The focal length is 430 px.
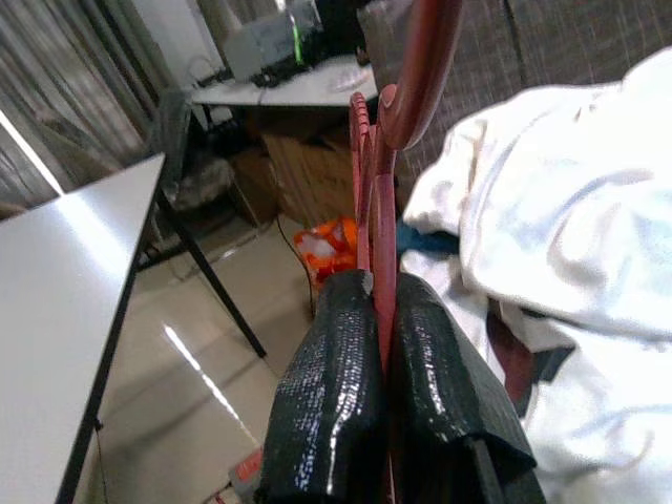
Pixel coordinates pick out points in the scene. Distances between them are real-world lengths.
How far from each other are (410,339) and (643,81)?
0.356 metres

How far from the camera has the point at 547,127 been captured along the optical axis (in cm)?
28.7

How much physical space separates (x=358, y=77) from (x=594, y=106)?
0.782 meters

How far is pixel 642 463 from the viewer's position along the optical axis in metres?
0.172

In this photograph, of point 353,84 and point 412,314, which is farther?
point 353,84

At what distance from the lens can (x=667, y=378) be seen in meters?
0.187

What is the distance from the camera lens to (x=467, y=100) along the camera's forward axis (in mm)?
570

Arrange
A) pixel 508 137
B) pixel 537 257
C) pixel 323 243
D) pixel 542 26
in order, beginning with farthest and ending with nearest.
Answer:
pixel 323 243
pixel 542 26
pixel 508 137
pixel 537 257

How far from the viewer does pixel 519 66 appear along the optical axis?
1.817ft

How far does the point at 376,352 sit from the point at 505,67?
59.4 cm

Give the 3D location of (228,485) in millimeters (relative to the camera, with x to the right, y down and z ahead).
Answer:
(-262, 566, 1026)

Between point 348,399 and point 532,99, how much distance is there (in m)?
0.330

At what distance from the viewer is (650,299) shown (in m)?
0.206

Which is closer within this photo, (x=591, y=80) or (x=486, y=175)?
(x=486, y=175)

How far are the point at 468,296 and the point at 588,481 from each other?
0.125 metres

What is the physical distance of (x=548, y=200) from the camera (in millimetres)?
260

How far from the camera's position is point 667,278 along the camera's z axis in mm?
206

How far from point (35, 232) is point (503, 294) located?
968 mm

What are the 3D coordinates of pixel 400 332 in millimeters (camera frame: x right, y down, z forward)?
(10, 13, 70)

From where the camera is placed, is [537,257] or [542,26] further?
[542,26]

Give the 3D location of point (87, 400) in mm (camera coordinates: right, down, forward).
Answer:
(-226, 135, 386)

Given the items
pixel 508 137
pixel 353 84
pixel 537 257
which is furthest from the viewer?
pixel 353 84

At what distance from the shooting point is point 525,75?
1.825 ft
